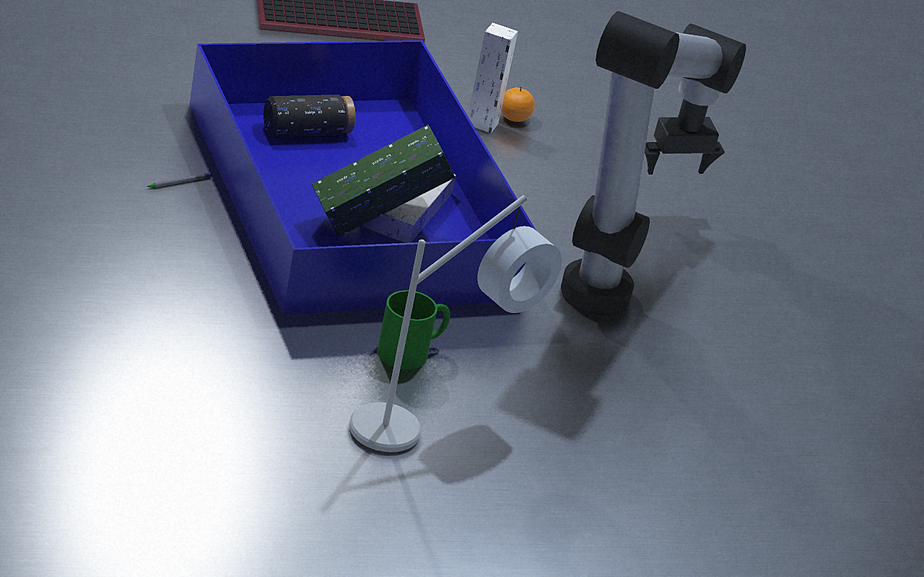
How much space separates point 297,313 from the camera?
3810 millimetres

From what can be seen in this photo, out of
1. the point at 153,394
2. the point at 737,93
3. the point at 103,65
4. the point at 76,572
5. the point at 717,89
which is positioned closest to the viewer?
the point at 76,572

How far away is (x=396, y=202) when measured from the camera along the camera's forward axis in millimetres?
3980

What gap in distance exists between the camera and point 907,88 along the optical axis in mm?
4749

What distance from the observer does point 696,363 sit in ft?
12.748

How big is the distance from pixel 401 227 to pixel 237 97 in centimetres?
45.2

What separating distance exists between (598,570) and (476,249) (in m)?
0.628

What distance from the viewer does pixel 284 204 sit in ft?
13.270

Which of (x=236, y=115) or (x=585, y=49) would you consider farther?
(x=585, y=49)

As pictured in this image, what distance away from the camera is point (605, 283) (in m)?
3.941

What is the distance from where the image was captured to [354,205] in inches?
155.51

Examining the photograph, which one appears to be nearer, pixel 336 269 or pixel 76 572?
pixel 76 572

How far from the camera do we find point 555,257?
3568 millimetres

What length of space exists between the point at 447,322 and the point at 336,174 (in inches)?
13.80

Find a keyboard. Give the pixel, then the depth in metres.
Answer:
(343, 18), 4.555 metres

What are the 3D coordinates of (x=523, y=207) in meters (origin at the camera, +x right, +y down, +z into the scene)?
(0.103, -0.135, 4.169)

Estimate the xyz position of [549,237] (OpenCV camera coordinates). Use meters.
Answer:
(0.144, -0.083, 4.107)

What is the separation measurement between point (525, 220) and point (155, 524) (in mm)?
868
